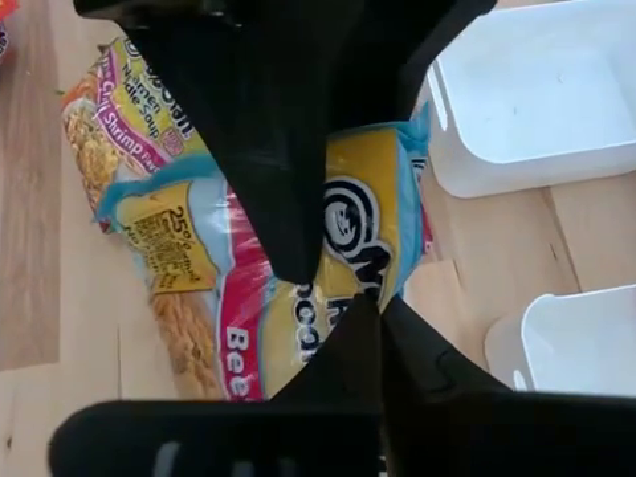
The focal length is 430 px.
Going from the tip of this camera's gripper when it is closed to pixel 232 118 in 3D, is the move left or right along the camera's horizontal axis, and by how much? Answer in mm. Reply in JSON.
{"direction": "left", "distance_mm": 32}

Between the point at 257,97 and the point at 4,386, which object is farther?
the point at 4,386

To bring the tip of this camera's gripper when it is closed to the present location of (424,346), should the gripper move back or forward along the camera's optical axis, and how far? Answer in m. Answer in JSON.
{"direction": "back", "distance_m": 0.034}

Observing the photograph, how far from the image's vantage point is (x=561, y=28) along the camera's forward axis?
1.160ft

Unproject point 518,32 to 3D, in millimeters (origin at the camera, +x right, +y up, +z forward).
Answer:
(168, 172, 351)

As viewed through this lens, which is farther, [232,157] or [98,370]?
[98,370]

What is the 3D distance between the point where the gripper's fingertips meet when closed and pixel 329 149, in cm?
4.4

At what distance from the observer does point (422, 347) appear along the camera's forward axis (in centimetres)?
7.4

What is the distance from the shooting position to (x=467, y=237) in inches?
13.24

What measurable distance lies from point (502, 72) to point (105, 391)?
1.351 feet

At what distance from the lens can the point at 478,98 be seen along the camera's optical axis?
1.202 ft

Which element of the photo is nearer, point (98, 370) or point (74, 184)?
point (98, 370)

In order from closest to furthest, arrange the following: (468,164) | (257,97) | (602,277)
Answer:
(257,97)
(468,164)
(602,277)

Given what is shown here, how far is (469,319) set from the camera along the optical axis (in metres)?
0.318

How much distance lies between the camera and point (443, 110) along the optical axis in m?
0.295

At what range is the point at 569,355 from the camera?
0.997 ft

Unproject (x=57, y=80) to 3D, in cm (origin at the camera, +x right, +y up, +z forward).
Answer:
(-22.8, 13.9, 37.5)

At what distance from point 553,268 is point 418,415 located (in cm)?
31.5

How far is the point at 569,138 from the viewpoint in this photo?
1.155ft

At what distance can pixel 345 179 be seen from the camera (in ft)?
0.356

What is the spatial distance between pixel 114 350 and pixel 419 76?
0.962 feet

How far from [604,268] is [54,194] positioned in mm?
443

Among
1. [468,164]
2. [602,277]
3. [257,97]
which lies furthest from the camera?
[602,277]

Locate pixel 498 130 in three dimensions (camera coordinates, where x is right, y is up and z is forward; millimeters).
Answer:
(154, 92, 357)

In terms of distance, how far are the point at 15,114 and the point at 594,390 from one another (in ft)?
1.668

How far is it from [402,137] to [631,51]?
365mm

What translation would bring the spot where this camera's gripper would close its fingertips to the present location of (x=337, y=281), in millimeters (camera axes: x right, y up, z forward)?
(-8, 8, 4)
